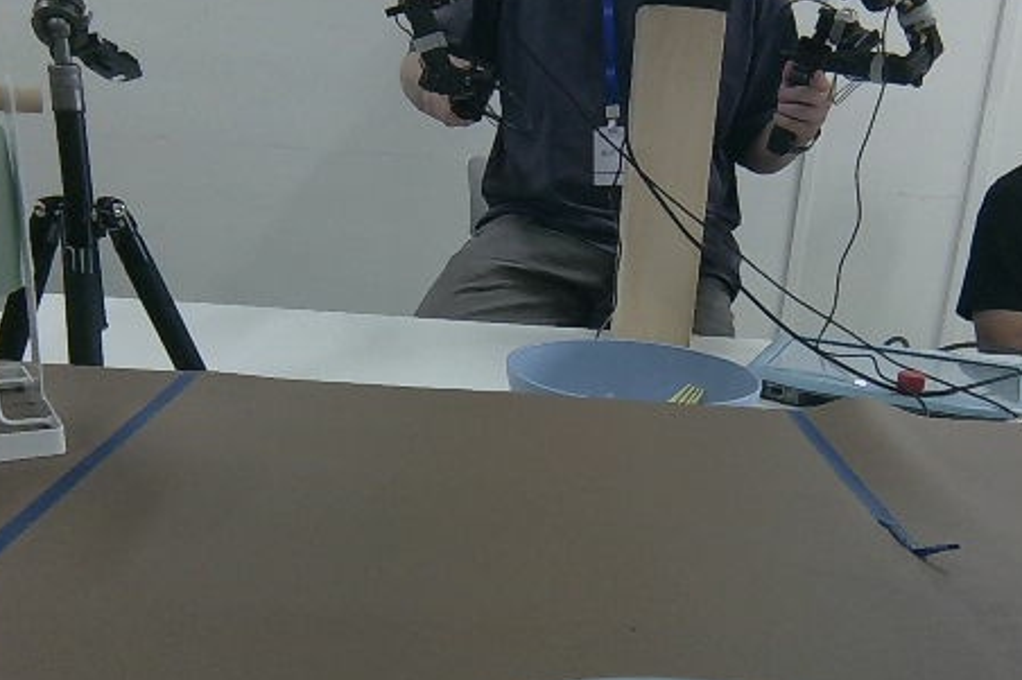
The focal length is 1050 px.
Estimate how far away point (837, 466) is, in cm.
61.1
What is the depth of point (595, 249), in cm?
156.6
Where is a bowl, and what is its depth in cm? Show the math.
Location: (593, 364)
Edges: (507, 362), (757, 378)
Size in pixels = sqrt((757 - 507)^2 + (378 - 362)^2) = 251 px
Actual size: about 19.6 cm
Depth = focal length * actual size / size in pixels = 1050 * 19.6 / 251 = 82.0 cm
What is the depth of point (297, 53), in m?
2.333
